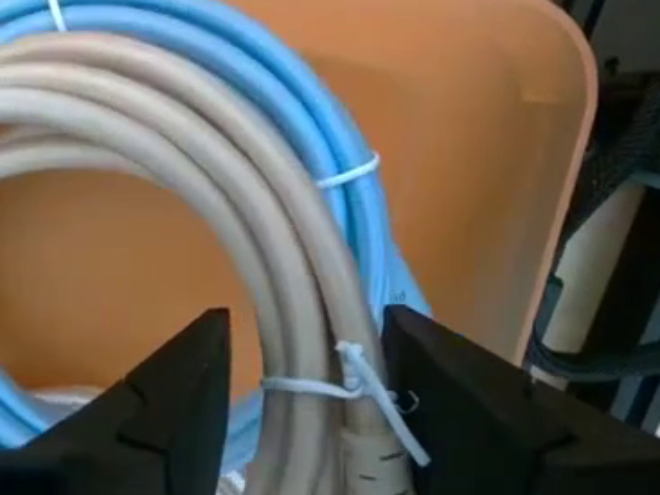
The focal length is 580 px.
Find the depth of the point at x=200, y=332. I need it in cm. 9.0 cm
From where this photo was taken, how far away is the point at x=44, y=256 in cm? 16.2 cm
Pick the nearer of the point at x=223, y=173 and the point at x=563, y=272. the point at x=223, y=173
